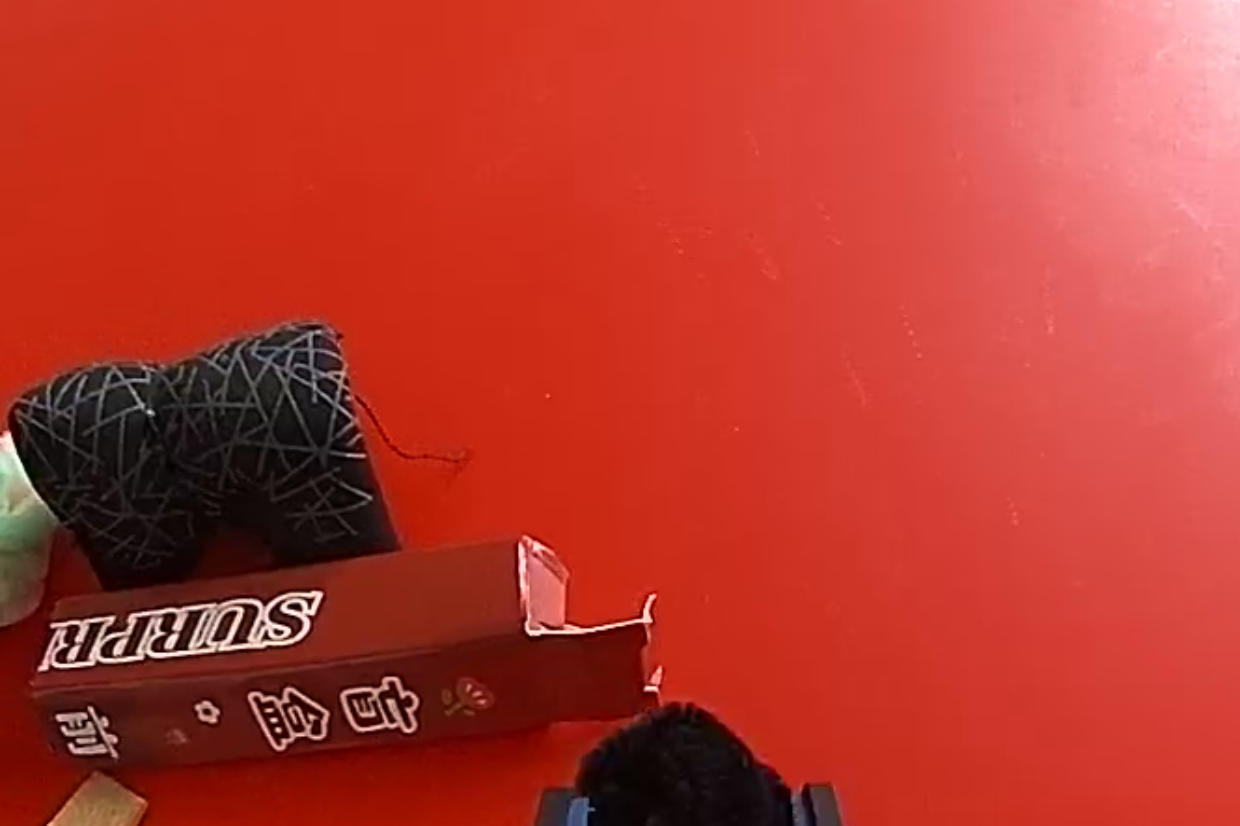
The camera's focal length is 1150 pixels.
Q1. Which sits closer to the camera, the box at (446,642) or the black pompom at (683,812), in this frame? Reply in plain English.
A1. It looks like the black pompom is nearer.

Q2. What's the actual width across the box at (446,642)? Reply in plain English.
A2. About 0.026 m.

